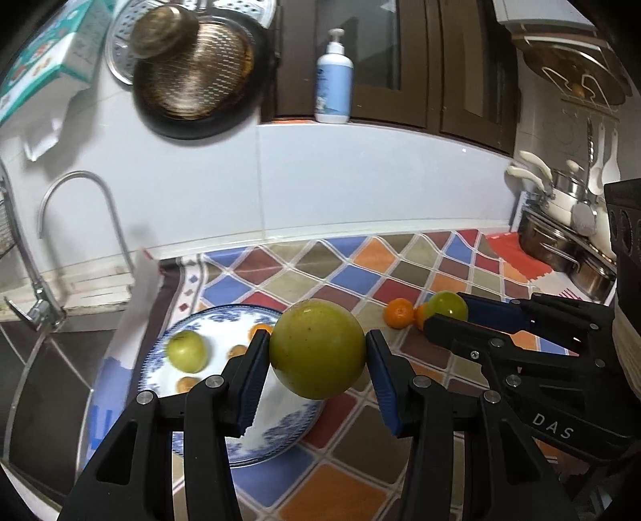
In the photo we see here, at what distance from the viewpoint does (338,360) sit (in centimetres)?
10.3

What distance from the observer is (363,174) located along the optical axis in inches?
16.66

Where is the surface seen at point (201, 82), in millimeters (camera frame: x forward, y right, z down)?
(235, -160, -261)

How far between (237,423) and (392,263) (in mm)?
443

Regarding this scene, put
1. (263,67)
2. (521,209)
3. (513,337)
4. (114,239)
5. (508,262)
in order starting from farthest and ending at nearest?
(521,209), (508,262), (114,239), (513,337), (263,67)

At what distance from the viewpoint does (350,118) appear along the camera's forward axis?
0.422 meters

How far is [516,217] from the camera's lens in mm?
552

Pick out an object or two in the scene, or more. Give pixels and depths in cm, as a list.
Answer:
- blue-and-white plate (192, 373): 23.9 cm
- green fruit (186, 351): 22.9 cm
- large yellow-green fruit (317, 349): 10.1 cm

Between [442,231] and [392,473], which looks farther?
[442,231]

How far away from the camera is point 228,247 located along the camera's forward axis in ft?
1.354

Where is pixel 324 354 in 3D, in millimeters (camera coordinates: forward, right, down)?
(101, 3, 35)

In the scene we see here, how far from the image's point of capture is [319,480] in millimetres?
158

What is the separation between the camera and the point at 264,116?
1.237ft

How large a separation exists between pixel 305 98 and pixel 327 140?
110mm

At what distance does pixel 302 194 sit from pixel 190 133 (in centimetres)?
21.9

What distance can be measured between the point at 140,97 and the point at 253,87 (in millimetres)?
176

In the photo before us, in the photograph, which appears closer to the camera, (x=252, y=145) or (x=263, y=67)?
(x=263, y=67)

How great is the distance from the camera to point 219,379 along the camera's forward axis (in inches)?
3.03
